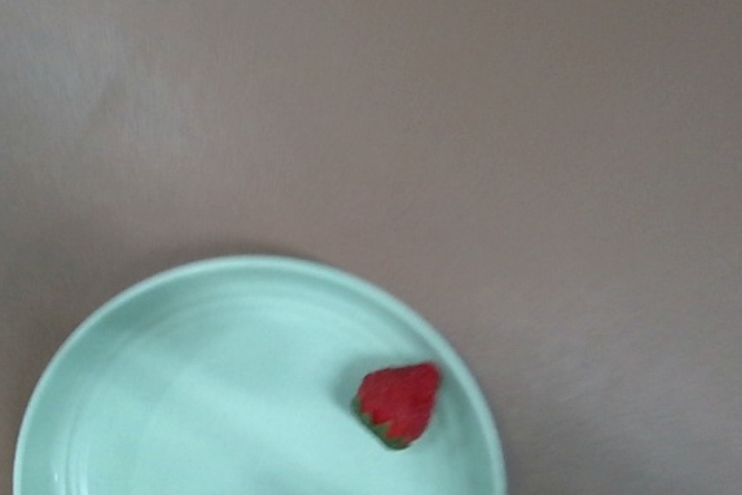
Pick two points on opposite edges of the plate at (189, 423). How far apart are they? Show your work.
Real size ≈ 19.8 cm
Edges: (14, 471), (503, 471)
Size in the image = 503 − 14 = 489 px
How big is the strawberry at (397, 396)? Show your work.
Real size ≈ 3.2 cm
Edges: (378, 435), (414, 363)
Size in the image = √((414 − 378)² + (435 − 363)²) = 80 px
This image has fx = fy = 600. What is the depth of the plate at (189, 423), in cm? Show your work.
Depth = focal length × real size ÷ size in the image = 600 × 19.8 ÷ 489 = 24.3 cm
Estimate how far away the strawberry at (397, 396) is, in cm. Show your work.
Depth = focal length × real size ÷ size in the image = 600 × 3.2 ÷ 80 = 24.0 cm
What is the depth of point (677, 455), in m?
0.260
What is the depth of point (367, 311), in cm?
24.3
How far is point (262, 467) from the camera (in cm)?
26.2
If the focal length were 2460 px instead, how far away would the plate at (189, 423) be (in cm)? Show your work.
Depth = focal length × real size ÷ size in the image = 2460 × 19.8 ÷ 489 = 99.6 cm
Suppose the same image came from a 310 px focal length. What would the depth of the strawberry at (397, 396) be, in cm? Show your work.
Depth = focal length × real size ÷ size in the image = 310 × 3.2 ÷ 80 = 12.4 cm
